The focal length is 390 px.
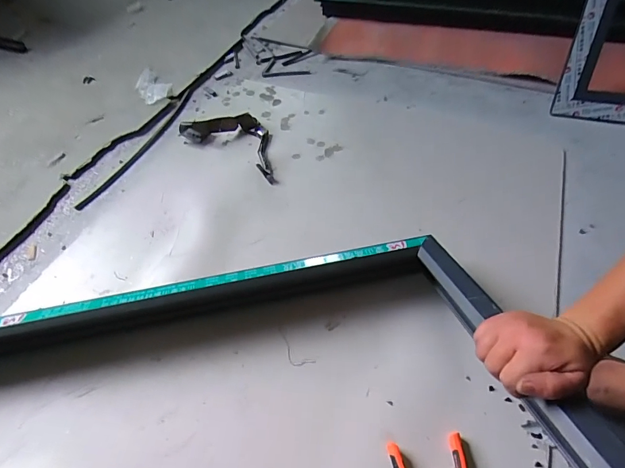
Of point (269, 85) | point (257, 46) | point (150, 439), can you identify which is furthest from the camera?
point (257, 46)

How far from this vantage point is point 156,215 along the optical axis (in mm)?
783

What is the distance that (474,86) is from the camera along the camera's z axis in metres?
1.006

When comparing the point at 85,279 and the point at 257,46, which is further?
the point at 257,46

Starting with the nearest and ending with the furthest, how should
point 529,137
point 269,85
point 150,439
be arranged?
point 150,439 < point 529,137 < point 269,85

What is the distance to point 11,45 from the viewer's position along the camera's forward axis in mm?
1224

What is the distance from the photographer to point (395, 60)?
1138 millimetres

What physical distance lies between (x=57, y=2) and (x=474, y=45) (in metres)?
1.364

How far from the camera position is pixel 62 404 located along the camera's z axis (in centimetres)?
54.9

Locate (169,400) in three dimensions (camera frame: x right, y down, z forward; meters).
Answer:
(-0.201, 0.235, 0.549)

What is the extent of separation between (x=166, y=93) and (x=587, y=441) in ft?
3.570

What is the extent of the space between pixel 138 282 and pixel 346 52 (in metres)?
0.863

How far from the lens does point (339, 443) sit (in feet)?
1.697

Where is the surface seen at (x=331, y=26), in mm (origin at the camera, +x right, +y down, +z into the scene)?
(59, -658, 1237)

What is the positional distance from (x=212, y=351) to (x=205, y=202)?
12.30 inches

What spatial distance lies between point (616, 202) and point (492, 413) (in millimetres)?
517

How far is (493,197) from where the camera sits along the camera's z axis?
79.0cm

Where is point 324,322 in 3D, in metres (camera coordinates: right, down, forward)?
(0.020, 0.143, 0.629)

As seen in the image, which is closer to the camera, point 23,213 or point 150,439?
point 150,439

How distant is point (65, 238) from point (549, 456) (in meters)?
0.859

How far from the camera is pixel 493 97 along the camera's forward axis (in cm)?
99.0

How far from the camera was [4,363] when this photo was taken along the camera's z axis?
58.3cm

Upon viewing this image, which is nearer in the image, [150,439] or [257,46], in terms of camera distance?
[150,439]
